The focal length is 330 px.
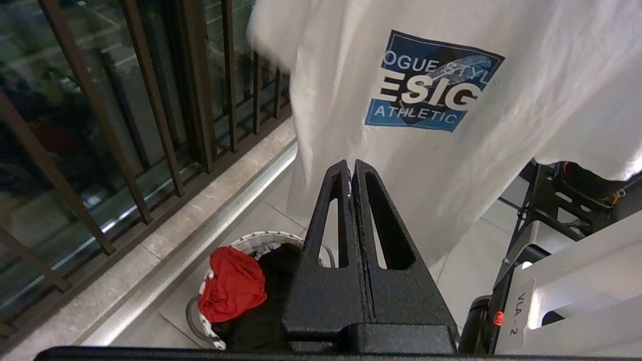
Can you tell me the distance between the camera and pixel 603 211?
57.4 centimetres

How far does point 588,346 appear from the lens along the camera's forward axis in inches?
12.04

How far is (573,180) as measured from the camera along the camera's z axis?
1.912ft

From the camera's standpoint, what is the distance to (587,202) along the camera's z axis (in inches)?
22.74

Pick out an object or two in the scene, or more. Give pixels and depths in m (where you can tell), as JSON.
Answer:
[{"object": "black garment", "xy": [271, 281]}, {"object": "laundry basket", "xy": [261, 237]}, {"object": "red cloth", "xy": [232, 288], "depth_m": 0.865}]
